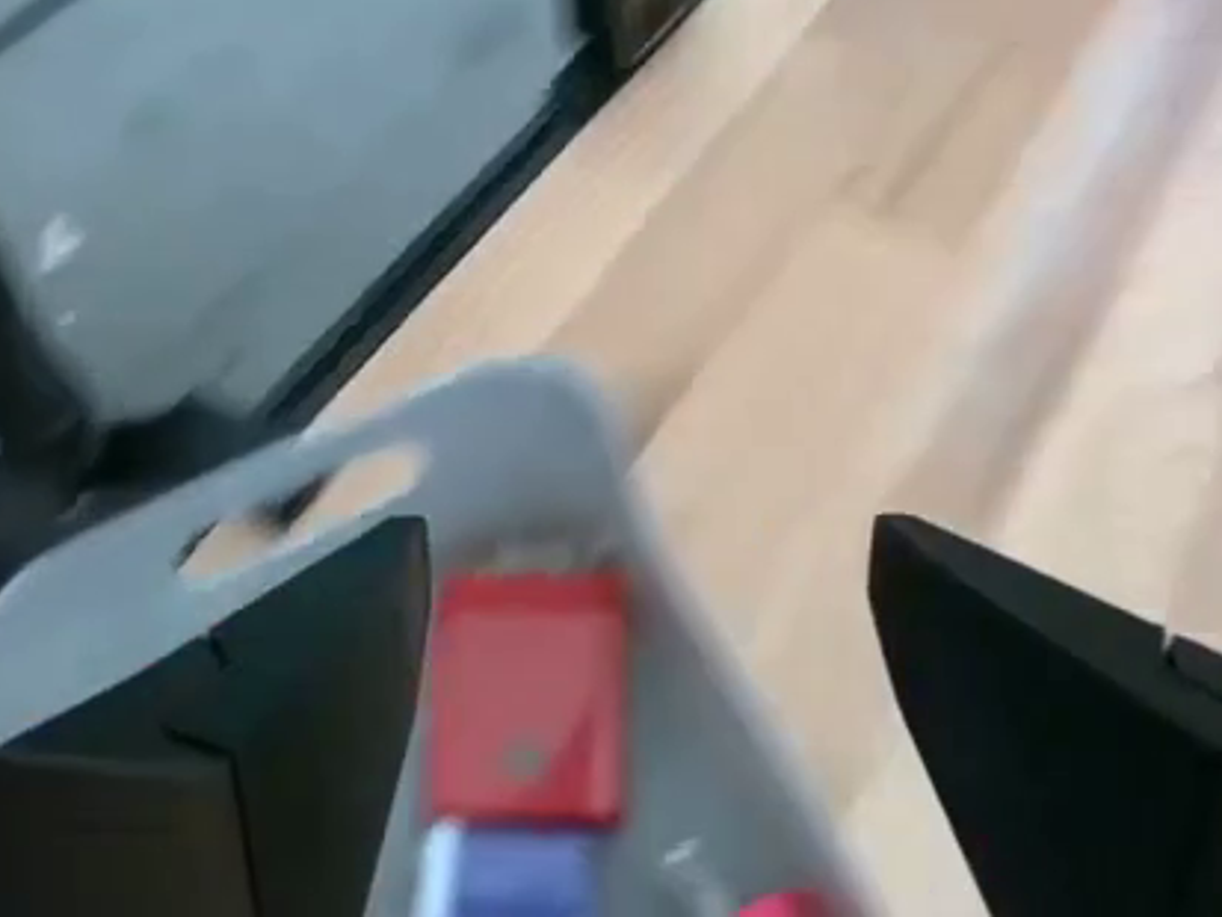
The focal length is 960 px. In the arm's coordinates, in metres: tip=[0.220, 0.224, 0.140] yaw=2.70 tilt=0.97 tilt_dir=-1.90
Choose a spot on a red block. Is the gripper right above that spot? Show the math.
Red block: pixel (525, 696)
Where the gripper would land: (692, 803)
Offset right in the picture ~ -0.035 m
Offset up in the picture ~ 0.018 m
Picture right, in the arm's axes = (cos(yaw), sin(yaw)) = (cos(2.70), sin(2.70)) = (-0.904, 0.427)
Picture up, in the arm's axes = (-sin(yaw), cos(yaw)) = (-0.427, -0.904)
Move = offset right * picture right + offset up * picture up = -0.035 * (-0.904, 0.427) + 0.018 * (-0.427, -0.904) = (0.024, -0.031) m
New position = tip + move = (0.220, 0.224) + (0.024, -0.031) = (0.244, 0.193) m
Distance to move = sqrt(0.024**2 + (-0.031)**2) = 0.039 m
Lined up (within 0.02 m)? 0.039 >= 0.02, so no
